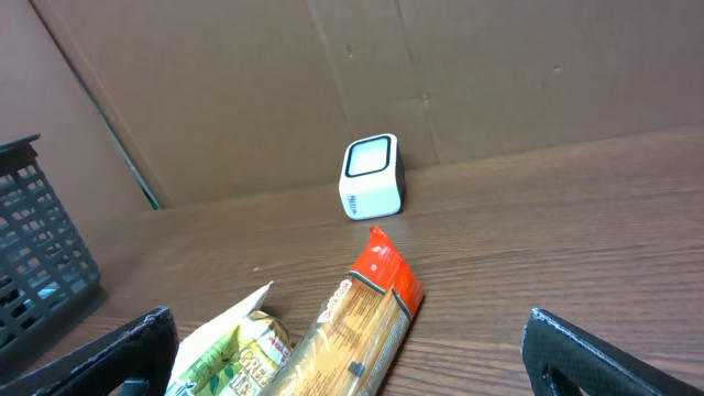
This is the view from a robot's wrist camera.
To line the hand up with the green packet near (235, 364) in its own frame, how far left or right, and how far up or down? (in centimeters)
10.0 cm to the left and 19.4 cm down

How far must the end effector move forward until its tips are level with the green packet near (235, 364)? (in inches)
About 5.9 in

